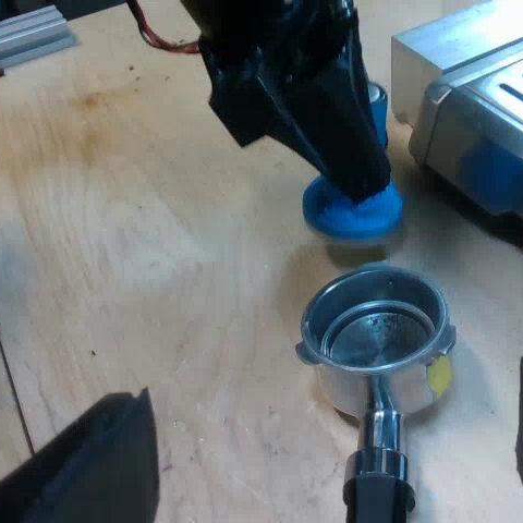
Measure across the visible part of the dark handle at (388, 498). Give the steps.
True size ≈ 2.4 cm
Endpoints: (344, 498), (413, 498)
Size in the image = 413 - 344 = 69 px
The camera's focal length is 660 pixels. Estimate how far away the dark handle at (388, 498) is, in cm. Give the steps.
Distance = focal length * true size / size in the image = 660 * 2.4 / 69 = 23.0 cm
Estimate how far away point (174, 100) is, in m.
0.472
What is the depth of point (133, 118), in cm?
46.1
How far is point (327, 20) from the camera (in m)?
0.245
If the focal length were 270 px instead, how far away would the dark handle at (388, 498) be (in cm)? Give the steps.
Distance = focal length * true size / size in the image = 270 * 2.4 / 69 = 9.4 cm
